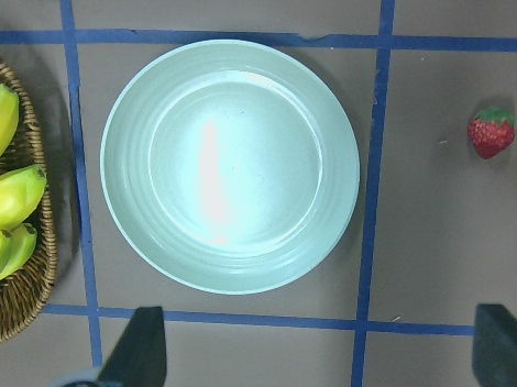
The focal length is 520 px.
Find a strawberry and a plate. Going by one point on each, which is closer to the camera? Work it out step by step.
Strawberry: pixel (491, 128), depth ≈ 36.5 cm
Plate: pixel (230, 152), depth ≈ 40.3 cm
Depths: 36.5 < 40.3
Closer to the camera: strawberry
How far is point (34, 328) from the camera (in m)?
0.469
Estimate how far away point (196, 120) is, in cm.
39.7
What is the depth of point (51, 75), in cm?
40.2
